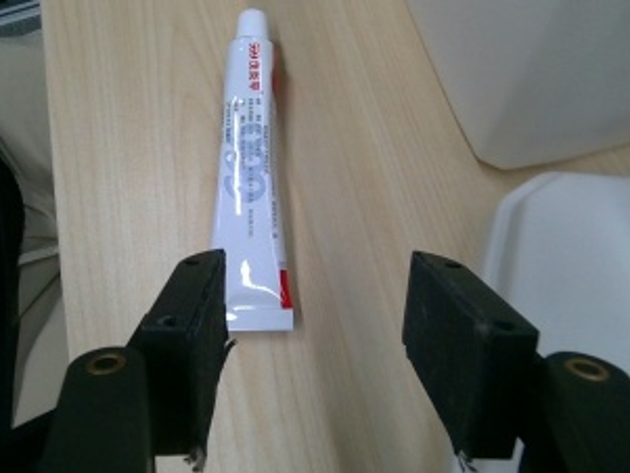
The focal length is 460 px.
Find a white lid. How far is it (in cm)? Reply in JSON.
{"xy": [612, 273], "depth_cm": 13.5}
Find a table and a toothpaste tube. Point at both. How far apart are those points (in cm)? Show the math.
Table: at (352, 158), depth: about 18.8 cm
Toothpaste tube: at (252, 166), depth: about 17.2 cm
Gap in the image plane: about 4.1 cm
Depth gap = 18.8 - 17.2 = 1.6 cm
Straight-line distance = sqrt(gap in the image plane^2 + depth gap^2) = sqrt(4.1^2 + 1.6^2) = 4.4 cm
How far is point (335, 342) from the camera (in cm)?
16.6
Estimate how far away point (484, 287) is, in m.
0.083
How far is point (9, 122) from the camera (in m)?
0.319
